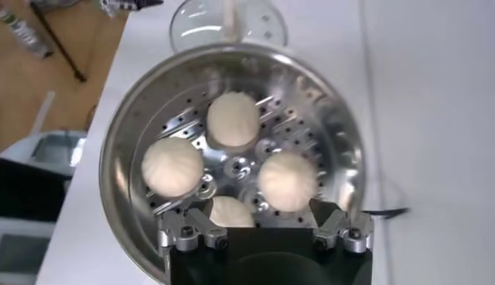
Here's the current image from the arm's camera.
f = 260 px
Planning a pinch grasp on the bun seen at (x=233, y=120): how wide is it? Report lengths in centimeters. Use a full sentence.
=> The estimated width of the bun seen at (x=233, y=120) is 7.1 centimeters.
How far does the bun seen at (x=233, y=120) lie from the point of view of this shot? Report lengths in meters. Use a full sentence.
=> The camera sees the bun seen at (x=233, y=120) at a depth of 0.336 meters.
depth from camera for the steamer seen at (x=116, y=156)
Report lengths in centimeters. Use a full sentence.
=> The camera sees the steamer seen at (x=116, y=156) at a depth of 29.4 centimeters.
